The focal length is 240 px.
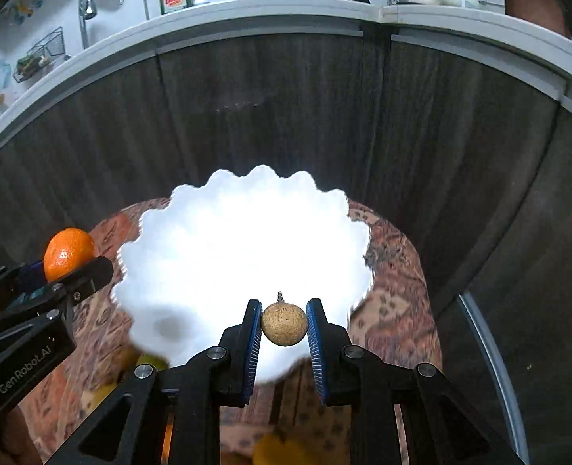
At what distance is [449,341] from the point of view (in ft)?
1.124

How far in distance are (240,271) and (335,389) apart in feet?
0.797

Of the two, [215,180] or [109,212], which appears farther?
[109,212]

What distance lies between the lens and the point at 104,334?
229 millimetres

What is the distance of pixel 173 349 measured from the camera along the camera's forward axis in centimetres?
19.2

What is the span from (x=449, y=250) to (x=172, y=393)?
41.2 centimetres

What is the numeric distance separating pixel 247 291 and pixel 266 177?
0.161 meters

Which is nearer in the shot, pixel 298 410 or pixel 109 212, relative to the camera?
pixel 298 410

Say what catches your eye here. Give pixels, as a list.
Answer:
- tap [87,7]

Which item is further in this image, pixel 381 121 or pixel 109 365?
pixel 381 121

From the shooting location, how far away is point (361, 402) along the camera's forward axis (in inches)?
2.11

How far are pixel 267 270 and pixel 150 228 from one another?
0.541 ft

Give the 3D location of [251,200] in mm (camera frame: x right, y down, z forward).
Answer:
(-49, -45, 345)

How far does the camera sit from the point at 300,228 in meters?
0.320

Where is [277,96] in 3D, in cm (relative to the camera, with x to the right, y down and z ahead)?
(-1.6, -26.9, 43.1)

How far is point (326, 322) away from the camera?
0.318ft

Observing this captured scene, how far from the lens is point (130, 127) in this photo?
15.70 inches

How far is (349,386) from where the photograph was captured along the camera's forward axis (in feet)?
0.209
